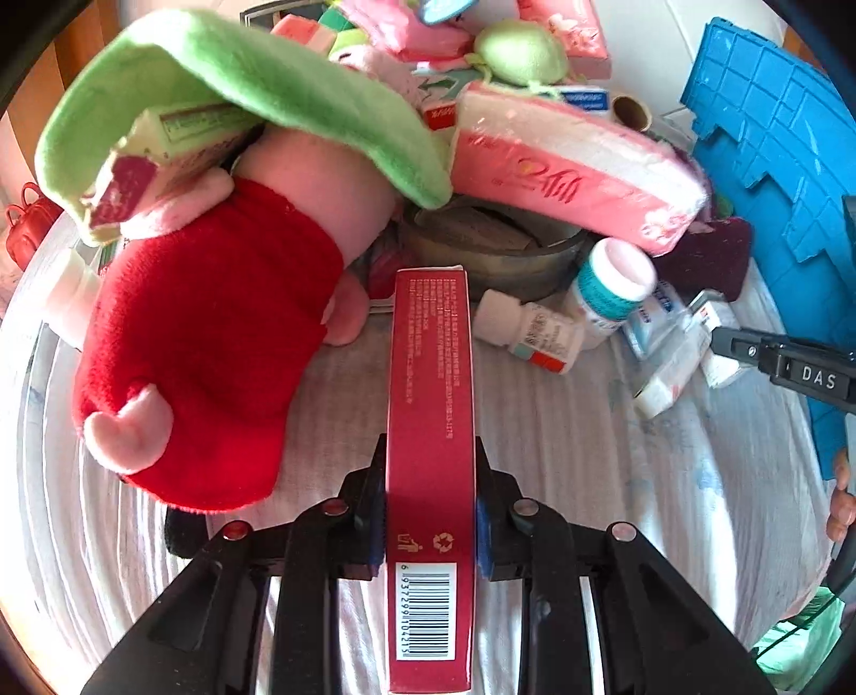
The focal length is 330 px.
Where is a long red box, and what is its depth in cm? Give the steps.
Pixel: (429, 433)
Endpoints: (386, 481), (474, 481)
Span in pixels = 474 - 386 = 88 px
Physical span ≈ 2.4 cm
Distance from the camera = focal length × physical span / span in pixels = 330 × 2.4 / 88 = 9.0 cm
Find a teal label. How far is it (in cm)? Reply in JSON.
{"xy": [604, 302], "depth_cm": 13.6}
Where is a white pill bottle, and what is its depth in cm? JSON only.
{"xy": [616, 276], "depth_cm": 12.5}
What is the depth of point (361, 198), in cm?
11.3
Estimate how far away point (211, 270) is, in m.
0.081
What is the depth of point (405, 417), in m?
0.095
